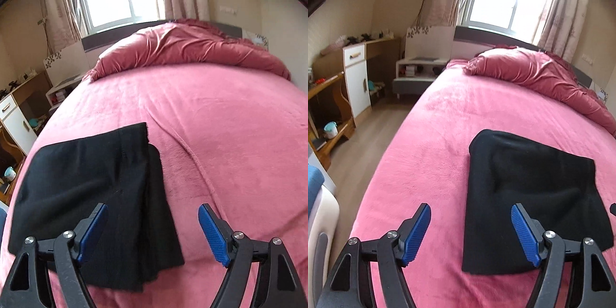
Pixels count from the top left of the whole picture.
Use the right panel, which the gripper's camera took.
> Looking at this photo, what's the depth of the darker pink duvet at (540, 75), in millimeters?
Around 804 mm.
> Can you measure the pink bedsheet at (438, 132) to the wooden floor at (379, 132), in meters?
Around 0.905 m.
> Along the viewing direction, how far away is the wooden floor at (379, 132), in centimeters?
Around 101.5 cm.
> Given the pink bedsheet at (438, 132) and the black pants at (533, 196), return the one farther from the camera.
The pink bedsheet.
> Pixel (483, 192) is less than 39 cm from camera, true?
Yep.
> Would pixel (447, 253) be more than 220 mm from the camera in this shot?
Nope.
